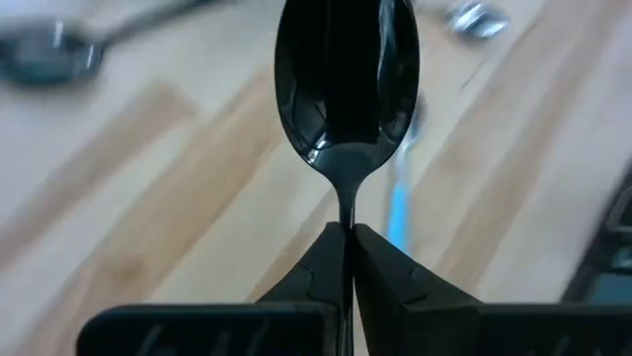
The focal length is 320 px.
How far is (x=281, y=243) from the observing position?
0.672ft

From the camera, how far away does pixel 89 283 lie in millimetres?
179

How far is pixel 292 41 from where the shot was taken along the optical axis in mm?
96

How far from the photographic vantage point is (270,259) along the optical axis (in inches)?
7.95

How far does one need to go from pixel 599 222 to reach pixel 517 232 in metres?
0.081

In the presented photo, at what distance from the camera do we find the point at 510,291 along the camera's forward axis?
0.775 ft

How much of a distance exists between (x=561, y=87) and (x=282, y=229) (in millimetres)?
263

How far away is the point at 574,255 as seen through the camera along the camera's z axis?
9.93 inches

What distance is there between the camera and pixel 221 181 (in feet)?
0.660

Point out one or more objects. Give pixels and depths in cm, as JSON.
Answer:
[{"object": "black spoon", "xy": [345, 80], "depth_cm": 9.7}]

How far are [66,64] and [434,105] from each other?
241mm

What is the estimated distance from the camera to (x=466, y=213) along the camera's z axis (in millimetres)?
236

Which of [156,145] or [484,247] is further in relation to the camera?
[484,247]

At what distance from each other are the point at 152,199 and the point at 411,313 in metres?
0.179

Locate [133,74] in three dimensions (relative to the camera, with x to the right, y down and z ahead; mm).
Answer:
(-115, -66, 197)

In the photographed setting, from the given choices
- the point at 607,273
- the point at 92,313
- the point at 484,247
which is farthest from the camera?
the point at 607,273

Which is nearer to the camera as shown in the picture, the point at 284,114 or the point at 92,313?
the point at 284,114

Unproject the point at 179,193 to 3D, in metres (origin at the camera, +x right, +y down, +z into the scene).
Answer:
(-0.085, 0.008, 0.195)
